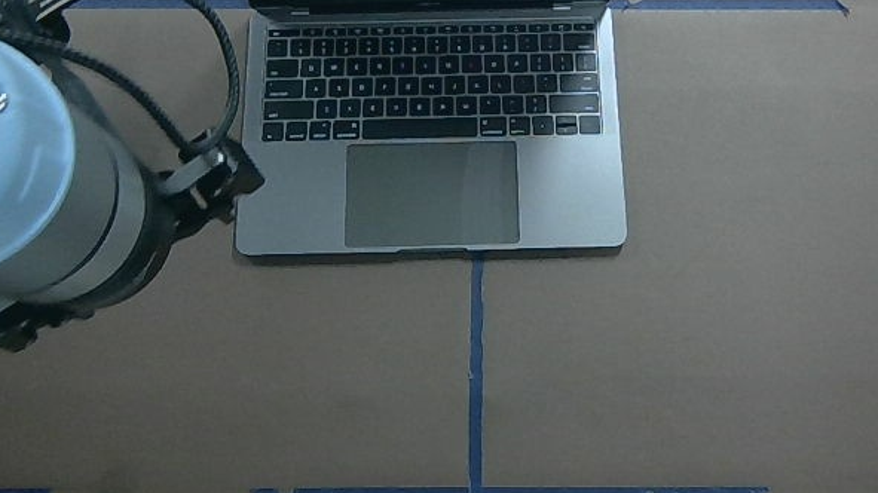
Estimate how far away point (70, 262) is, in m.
0.371
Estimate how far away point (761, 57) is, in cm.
88.5
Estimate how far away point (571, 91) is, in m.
0.858
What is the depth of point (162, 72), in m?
0.873
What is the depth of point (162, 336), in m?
0.796
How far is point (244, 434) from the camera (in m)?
0.769
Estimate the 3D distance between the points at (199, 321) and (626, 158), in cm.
36.0
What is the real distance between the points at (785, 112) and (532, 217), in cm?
23.1
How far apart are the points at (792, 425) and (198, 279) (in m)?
0.468
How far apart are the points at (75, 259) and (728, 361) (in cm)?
54.5
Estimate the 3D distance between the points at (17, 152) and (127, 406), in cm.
54.3
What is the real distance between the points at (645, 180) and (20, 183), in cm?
60.3
